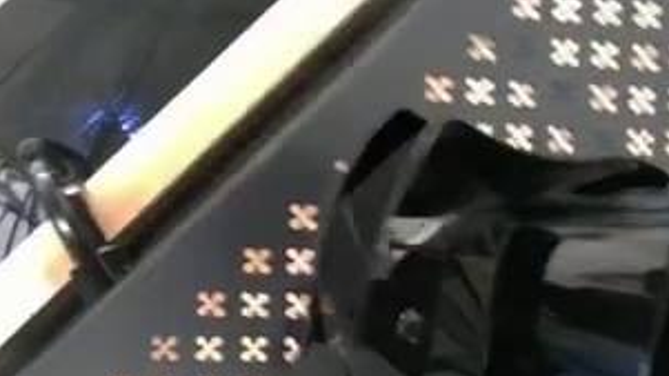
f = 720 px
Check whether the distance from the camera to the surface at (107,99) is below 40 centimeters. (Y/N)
N.
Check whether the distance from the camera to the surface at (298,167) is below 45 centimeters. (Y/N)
Y.
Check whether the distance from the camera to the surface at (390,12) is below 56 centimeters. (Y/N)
Y.
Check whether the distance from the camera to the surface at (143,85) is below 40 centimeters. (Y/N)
N.
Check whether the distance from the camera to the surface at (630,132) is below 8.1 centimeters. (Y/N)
N.
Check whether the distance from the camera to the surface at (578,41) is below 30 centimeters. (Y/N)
Y.
